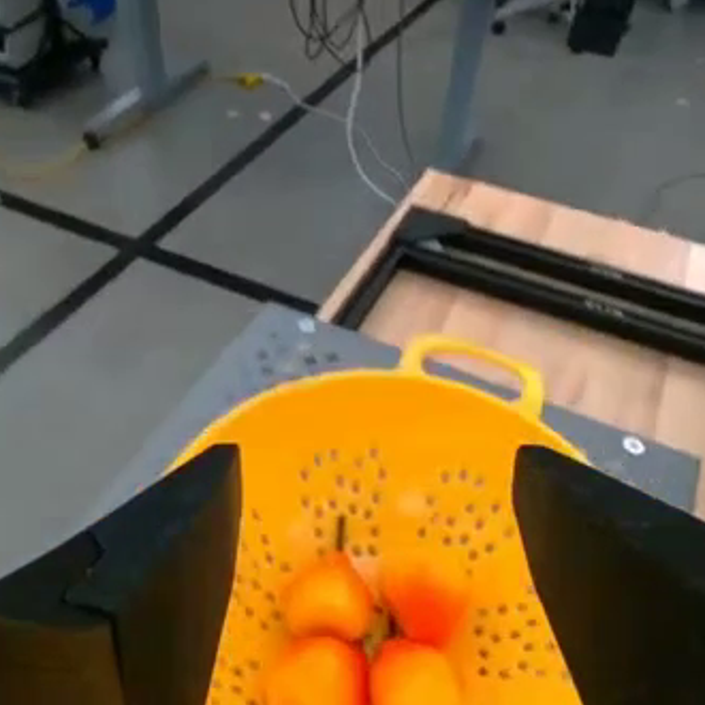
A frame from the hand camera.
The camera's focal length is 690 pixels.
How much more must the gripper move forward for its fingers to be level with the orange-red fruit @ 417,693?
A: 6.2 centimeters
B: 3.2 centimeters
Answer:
A
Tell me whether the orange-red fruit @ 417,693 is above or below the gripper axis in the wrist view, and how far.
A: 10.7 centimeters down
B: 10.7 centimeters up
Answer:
A
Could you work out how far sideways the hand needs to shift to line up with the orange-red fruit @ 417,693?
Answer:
1.9 centimeters right.
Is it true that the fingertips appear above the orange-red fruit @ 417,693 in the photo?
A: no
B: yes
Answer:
B
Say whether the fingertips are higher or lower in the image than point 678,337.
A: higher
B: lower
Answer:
B
